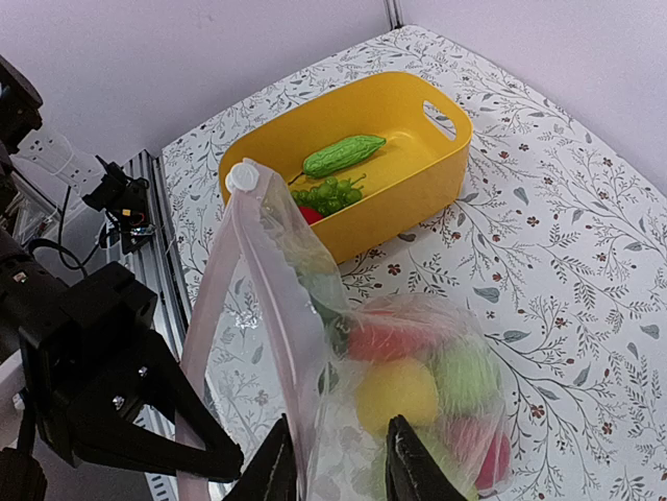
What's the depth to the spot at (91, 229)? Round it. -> 0.67 meters
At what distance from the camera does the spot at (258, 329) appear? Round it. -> 0.45 meters
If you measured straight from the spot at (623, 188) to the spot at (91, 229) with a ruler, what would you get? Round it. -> 1.02 meters
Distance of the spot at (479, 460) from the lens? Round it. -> 0.27 meters
